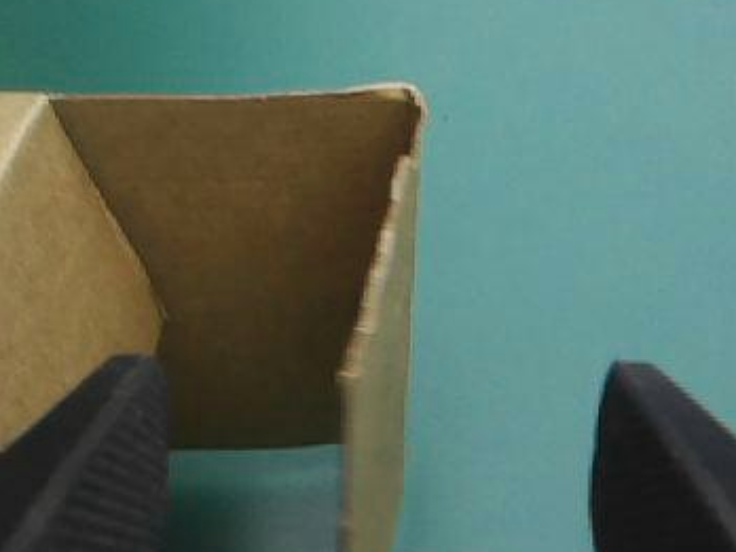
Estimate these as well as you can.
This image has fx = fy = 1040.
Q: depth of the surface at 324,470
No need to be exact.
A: 45 cm.
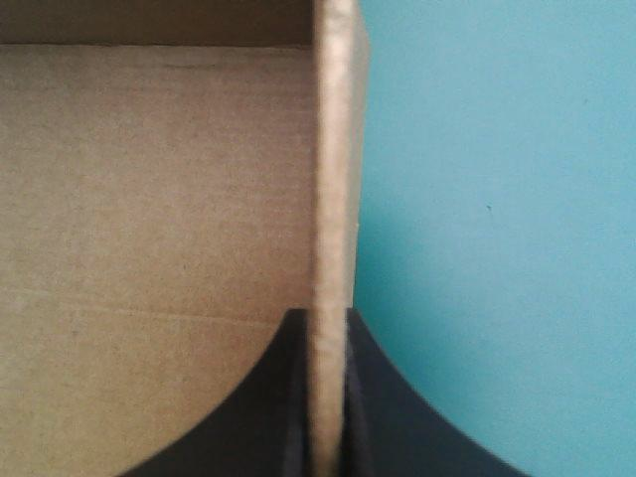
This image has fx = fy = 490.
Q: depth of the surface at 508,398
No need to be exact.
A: 27 cm.
